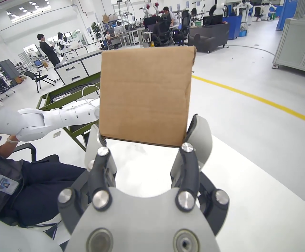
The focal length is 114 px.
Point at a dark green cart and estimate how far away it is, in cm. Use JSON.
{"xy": [71, 95], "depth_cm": 90.5}
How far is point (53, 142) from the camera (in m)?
1.649
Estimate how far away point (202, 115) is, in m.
1.410
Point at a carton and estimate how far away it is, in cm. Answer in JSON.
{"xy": [145, 95], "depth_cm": 9.1}
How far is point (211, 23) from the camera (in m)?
2.596
